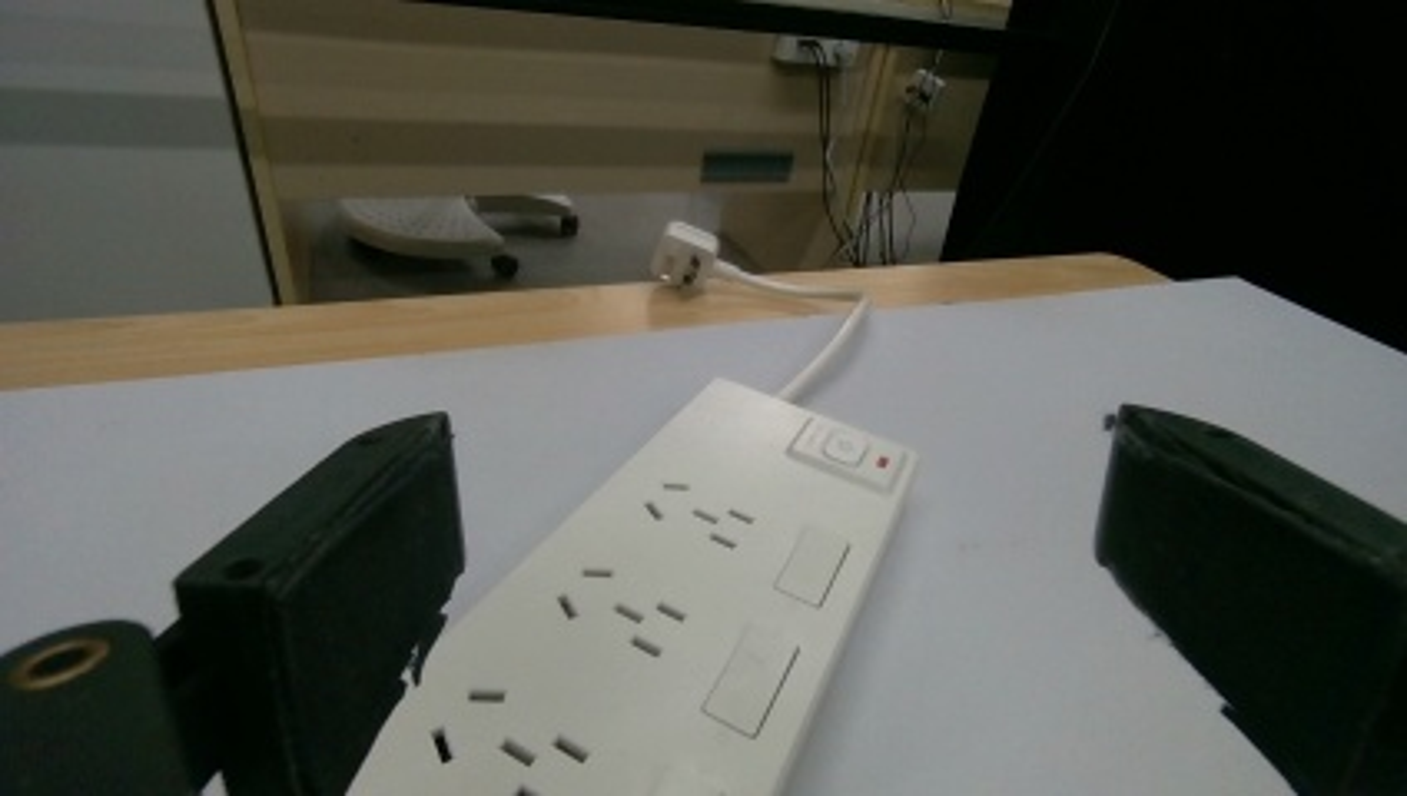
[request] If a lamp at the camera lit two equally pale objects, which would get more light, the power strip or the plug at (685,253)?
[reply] The power strip.
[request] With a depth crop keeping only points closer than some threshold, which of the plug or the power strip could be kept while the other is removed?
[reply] The power strip.
